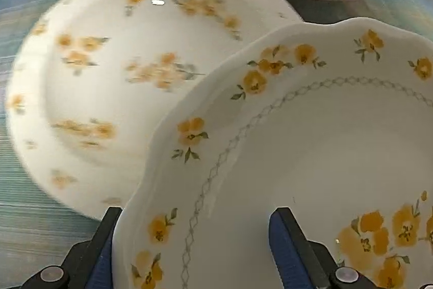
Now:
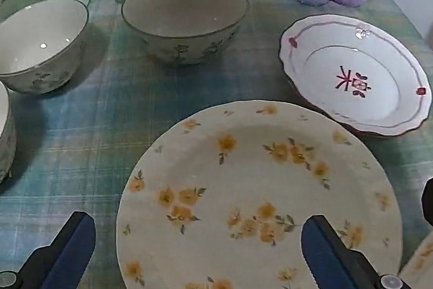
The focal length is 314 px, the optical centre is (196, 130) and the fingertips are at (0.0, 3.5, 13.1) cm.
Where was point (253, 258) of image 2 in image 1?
[144, 103]
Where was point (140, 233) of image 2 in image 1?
[32, 70]
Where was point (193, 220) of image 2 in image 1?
[90, 65]
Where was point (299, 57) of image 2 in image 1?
out of view
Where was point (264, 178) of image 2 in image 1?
[171, 30]
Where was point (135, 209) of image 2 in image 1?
[33, 49]
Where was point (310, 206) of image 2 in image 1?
[217, 56]
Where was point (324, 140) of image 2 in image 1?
out of view
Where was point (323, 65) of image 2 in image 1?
out of view
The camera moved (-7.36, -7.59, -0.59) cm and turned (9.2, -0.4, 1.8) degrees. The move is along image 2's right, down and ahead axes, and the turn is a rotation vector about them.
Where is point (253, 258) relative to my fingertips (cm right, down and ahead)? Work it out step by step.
Match in image 1: (144, 103)
Lens distortion: large, but it mostly cancels out here
Without the rotation = (144, 103) rotated by (-9.2, 0.4, -1.8) degrees = (146, 155)
Parallax in x = 146 - 253 = -107 px
Pixels from centre = 146 - 196 = -50 px
Depth = (focal length · move right - pixels from centre · move ahead) / parallax = (314 · (-7.36) - (-50) · (-0.59)) / (-107) = (-2311.04 - 29.5) / (-107) = -2340.54 / (-107) = 21.9 cm
Right of the camera ≈ 4.2 cm
Down from the camera ≈ 9.6 cm
From the fingertips = (right, down, depth) - fingertips = (4.2, 9.6, 21.9) - (0.0, 3.5, 13.1) = (4.2, 6.1, 8.8) cm
Between the fingers? no
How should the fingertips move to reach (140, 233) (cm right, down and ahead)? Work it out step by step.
Match in image 1: (32, 70)
Lens distortion: too large to triangulate
Estimated depth ≈ 20.0 cm
Right of the camera ≈ -3.8 cm
Down from the camera ≈ 6.8 cm
From the fingertips = (right, down, depth) - fingertips = (-3.8, 6.8, 20.0) - (0.0, 3.5, 13.1) = (-3.8, 3.3, 6.9) cm
Between the fingers? no
